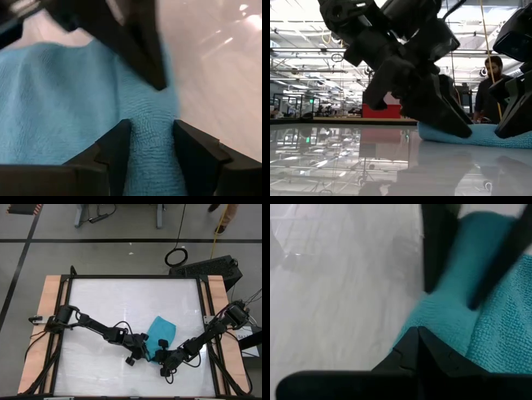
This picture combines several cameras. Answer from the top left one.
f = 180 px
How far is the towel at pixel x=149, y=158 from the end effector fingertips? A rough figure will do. approx 2 cm
